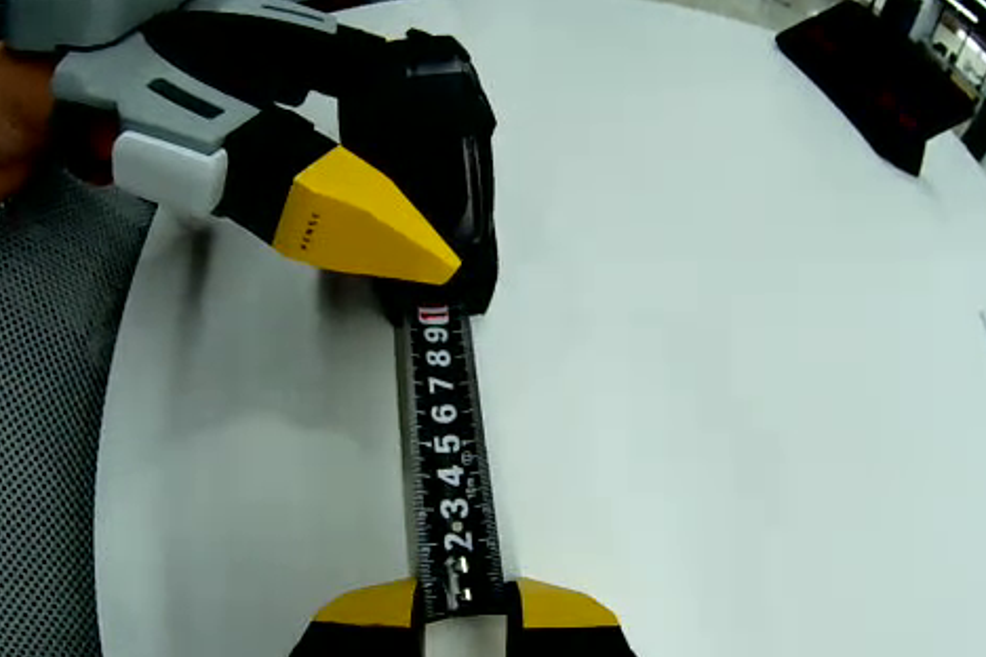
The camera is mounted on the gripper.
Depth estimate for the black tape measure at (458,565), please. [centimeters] 10.7 cm, roughly.
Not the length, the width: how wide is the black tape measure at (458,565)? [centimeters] My estimate is 2.2 cm.
